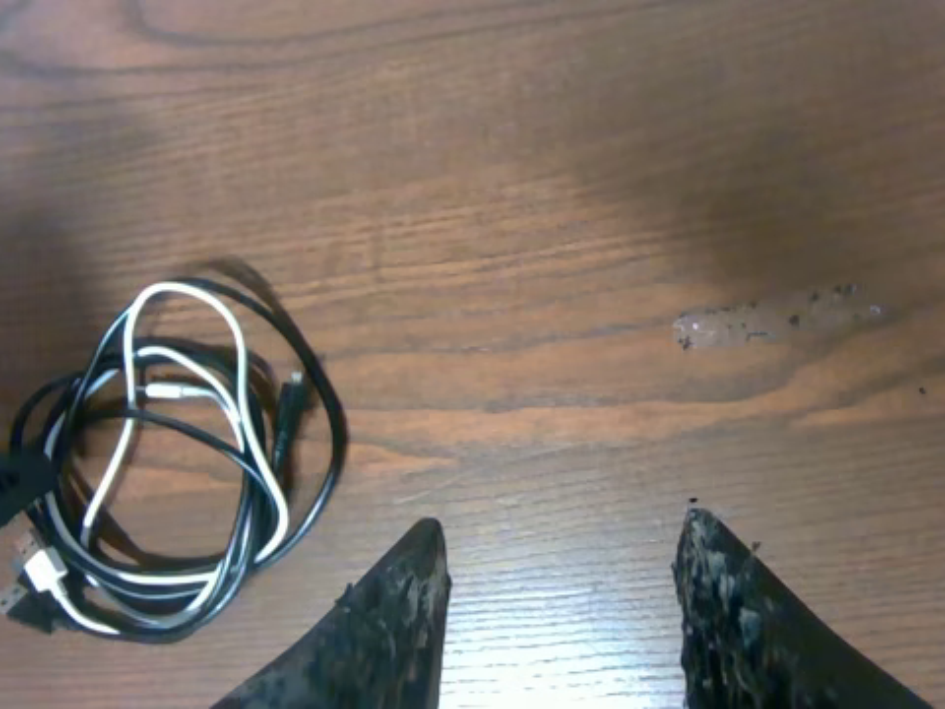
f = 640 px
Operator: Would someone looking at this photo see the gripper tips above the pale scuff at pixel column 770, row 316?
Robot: no
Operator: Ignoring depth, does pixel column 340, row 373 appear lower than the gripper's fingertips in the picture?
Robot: no
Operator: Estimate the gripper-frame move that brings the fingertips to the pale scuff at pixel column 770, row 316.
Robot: 3.5 inches to the right, then 0.9 inches down, then 6.8 inches forward
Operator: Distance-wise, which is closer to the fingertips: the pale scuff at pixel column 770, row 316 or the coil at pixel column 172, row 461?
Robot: the pale scuff
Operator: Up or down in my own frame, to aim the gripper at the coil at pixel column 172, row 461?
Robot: down
